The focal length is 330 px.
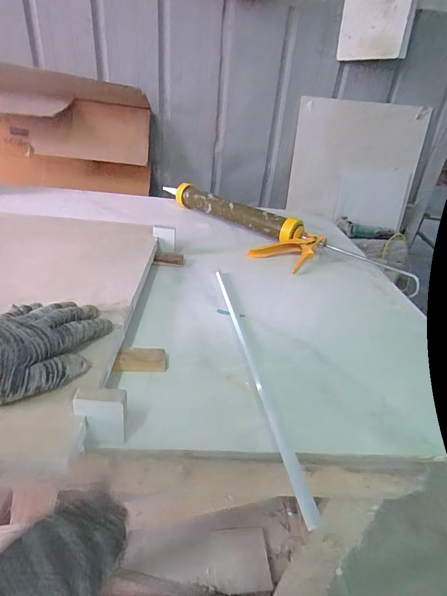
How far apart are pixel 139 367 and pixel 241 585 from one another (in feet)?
2.747

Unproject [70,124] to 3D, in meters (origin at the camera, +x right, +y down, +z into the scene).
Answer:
(-0.536, -0.608, 1.171)

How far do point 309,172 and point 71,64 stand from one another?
1.077 meters

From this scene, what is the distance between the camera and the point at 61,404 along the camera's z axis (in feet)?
0.962

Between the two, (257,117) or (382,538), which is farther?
(257,117)

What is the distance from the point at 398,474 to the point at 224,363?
0.313 m

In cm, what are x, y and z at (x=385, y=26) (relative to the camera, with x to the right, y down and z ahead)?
(53.1, -89.0, 109.5)

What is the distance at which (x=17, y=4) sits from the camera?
3.951 ft

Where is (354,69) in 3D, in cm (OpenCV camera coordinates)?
(46.3, -80.7, 117.9)

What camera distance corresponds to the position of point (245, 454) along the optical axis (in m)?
0.314

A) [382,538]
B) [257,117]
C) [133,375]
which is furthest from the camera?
[257,117]

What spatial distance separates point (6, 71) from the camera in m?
1.016

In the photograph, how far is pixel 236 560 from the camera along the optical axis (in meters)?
0.925

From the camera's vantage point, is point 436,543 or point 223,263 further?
point 436,543

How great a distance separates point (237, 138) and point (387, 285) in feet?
3.736

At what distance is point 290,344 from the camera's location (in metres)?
0.457

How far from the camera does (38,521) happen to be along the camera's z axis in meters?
0.280

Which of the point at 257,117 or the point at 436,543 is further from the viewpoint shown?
the point at 257,117

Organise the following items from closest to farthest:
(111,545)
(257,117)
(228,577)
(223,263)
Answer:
(111,545) < (223,263) < (228,577) < (257,117)

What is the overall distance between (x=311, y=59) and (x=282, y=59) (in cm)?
11.9

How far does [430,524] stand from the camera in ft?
3.392

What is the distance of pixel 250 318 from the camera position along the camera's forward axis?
0.501 m

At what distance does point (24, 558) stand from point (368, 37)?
1.541 meters
